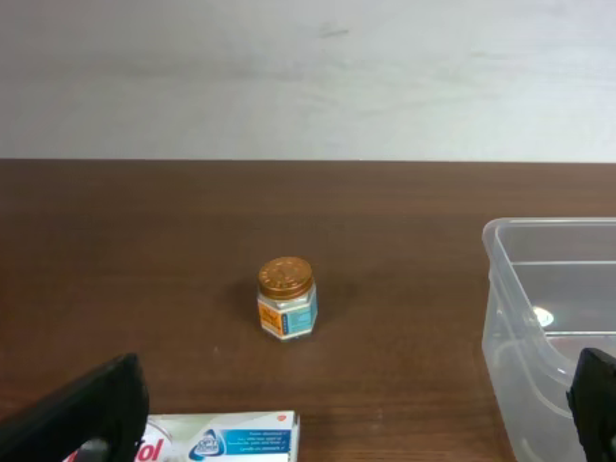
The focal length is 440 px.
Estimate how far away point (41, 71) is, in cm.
57.4
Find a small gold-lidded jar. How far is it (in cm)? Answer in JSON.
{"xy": [288, 290], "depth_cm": 31.8}
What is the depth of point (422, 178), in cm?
59.2
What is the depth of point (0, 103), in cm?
59.4
